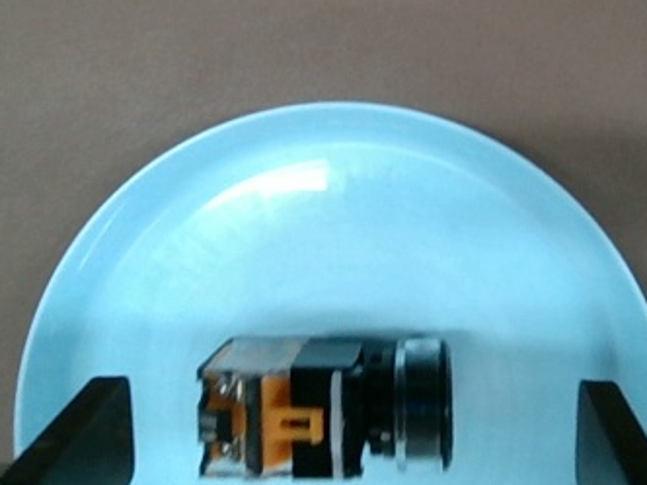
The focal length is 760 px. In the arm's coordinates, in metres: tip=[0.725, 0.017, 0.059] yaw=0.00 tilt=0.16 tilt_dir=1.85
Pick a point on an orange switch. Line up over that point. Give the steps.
Orange switch: pixel (326, 408)
Going straight down, the gripper lands at: (368, 384)
Error right in the picture: about -0.010 m
Error up in the picture: about -0.005 m
Picture right, in the arm's axes = (cos(yaw), sin(yaw)) = (cos(0.00), sin(0.00)) = (1.000, 0.000)
Picture up, in the arm's axes = (-sin(yaw), cos(yaw)) = (0.000, 1.000)
Move = error right * picture right + error up * picture up = -0.010 * (1.000, 0.000) + (-0.005) * (0.000, 1.000) = (-0.010, -0.005) m
New position = tip + move = (0.725, 0.017) + (-0.010, -0.005) = (0.715, 0.012) m
Length of the move = sqrt((-0.010)^2 + (-0.005)^2) = 0.011 m
Lined up before moving (within 0.02 m)? 0.011 < 0.02, so yes
